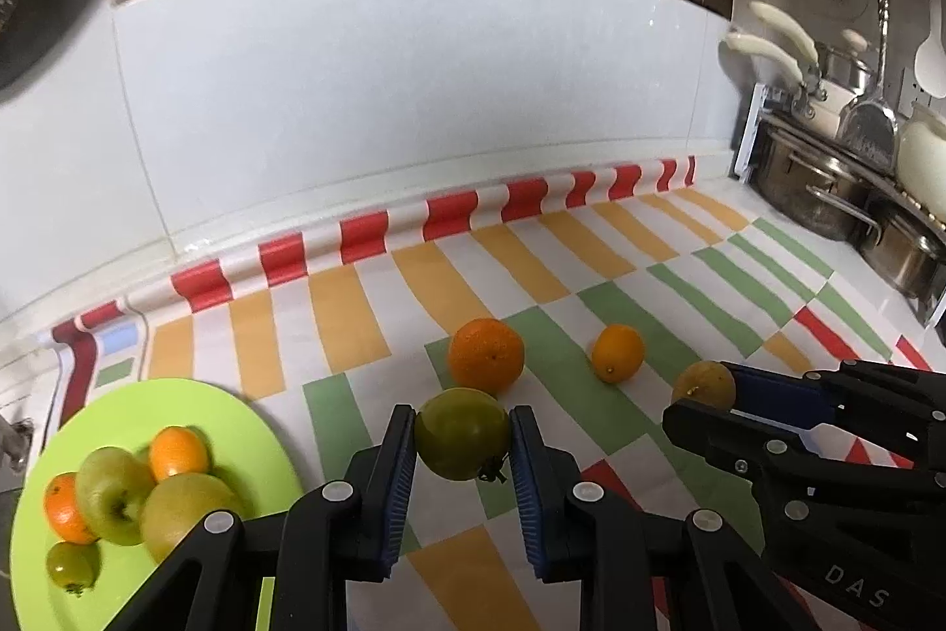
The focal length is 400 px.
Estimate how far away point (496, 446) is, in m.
0.109
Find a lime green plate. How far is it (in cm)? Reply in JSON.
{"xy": [254, 453], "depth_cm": 17.0}
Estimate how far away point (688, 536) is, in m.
0.062
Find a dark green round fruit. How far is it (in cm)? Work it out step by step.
Location: (460, 429)
Opposite edges: (462, 387), (462, 479)
Apparent span = 479 − 387 = 92 px
Physical span ≈ 2.7 cm
Distance from the camera = focal length × physical span / apparent span = 400 × 2.7 / 92 = 11.7 cm
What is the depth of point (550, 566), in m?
0.065
